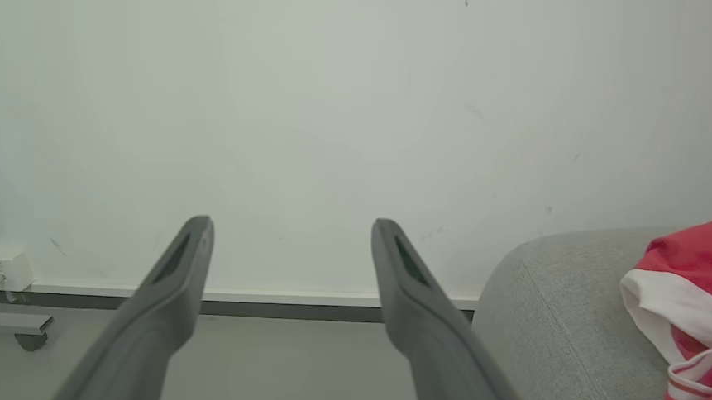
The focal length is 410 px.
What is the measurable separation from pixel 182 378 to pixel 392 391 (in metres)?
0.39

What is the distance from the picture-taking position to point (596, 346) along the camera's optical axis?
344 mm

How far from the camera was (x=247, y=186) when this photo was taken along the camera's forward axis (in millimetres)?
755

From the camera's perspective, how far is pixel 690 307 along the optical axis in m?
0.29

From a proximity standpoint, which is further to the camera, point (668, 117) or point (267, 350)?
point (267, 350)

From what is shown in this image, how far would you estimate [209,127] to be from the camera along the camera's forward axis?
2.343ft

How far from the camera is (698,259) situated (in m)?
0.30

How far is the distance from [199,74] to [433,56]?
0.39 meters

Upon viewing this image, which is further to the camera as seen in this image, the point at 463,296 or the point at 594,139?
the point at 463,296

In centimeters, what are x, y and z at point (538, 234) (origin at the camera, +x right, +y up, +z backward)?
(31.6, -6.0, -75.5)

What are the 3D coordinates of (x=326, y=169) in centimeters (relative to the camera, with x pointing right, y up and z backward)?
(-5.6, 5.6, -73.2)

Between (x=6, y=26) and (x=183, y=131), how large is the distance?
0.39 meters

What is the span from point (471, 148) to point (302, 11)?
13.86 inches

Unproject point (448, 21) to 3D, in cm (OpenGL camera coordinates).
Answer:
(13.5, 26.7, -62.7)

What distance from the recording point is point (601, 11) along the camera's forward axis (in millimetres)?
611

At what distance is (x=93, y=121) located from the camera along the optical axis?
28.45 inches

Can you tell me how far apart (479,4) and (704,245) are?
447mm

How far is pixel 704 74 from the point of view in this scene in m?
0.64

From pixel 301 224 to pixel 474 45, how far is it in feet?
1.39

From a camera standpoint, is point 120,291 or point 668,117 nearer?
point 668,117

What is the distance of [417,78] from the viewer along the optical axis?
2.172 feet
